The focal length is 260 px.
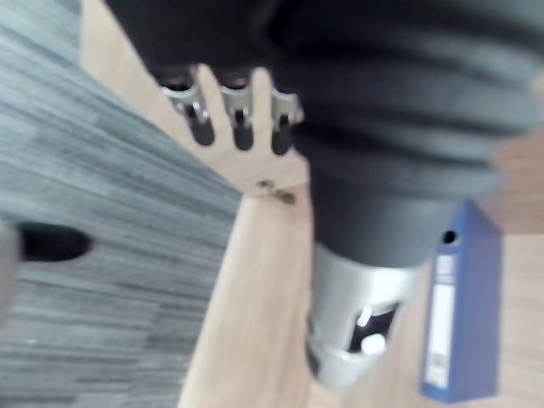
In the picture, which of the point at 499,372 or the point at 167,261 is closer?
the point at 499,372

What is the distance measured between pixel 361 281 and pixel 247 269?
1.923 ft

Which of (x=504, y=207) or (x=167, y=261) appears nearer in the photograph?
(x=504, y=207)

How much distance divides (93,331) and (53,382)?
0.098 meters

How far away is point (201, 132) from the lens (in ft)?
0.465

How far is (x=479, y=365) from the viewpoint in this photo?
399 millimetres

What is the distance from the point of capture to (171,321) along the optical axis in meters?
0.589

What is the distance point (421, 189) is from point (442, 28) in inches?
1.26

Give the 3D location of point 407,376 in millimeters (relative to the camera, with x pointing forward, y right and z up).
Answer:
(348, 172, -226)

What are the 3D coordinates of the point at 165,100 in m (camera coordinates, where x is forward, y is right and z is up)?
(0.450, -0.197, 0.188)

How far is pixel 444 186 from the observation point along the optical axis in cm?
6.1

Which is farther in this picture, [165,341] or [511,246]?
[165,341]

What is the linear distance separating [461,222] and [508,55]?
1.392ft

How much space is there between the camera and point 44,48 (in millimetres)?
496

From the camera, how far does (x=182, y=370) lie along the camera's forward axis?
594mm

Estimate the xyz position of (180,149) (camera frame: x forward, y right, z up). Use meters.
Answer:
(0.632, -0.241, 0.147)

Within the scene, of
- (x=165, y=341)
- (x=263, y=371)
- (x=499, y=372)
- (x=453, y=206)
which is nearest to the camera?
(x=453, y=206)

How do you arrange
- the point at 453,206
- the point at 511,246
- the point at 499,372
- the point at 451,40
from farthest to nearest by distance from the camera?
1. the point at 511,246
2. the point at 499,372
3. the point at 453,206
4. the point at 451,40

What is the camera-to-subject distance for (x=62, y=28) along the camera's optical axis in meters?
0.515

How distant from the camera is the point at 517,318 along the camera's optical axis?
0.455 m

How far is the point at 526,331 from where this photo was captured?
44.0cm

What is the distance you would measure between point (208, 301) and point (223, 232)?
175 mm

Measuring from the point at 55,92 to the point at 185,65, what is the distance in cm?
63.1
